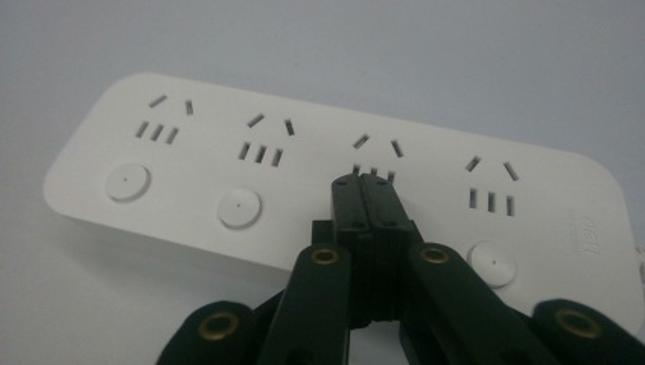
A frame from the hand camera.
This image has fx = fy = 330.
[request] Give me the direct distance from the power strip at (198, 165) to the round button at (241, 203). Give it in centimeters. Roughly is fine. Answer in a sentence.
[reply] The Euclidean distance from the power strip at (198, 165) to the round button at (241, 203) measures 2 cm.
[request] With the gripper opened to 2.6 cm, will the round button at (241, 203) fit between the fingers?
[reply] Yes.
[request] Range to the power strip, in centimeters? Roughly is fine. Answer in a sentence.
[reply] The distance between the lens and the power strip is 12 cm.
